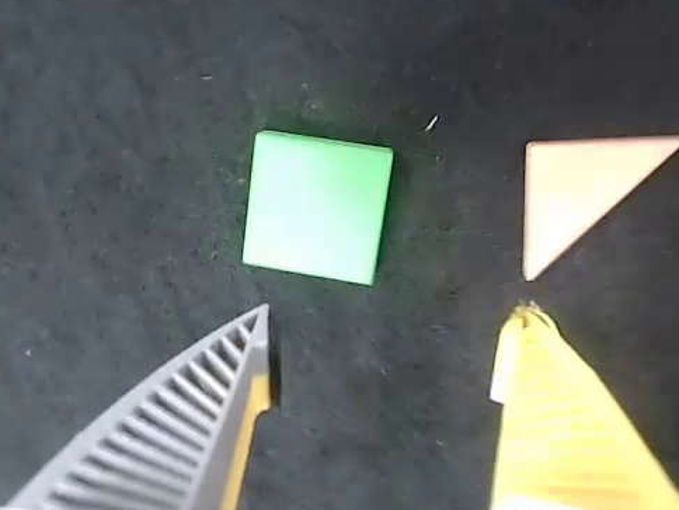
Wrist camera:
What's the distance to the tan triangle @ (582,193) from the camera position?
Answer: 0.160 meters.
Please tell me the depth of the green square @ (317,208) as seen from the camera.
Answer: 0.164 meters.
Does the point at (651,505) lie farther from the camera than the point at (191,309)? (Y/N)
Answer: N.
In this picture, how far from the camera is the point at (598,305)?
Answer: 0.171 meters.
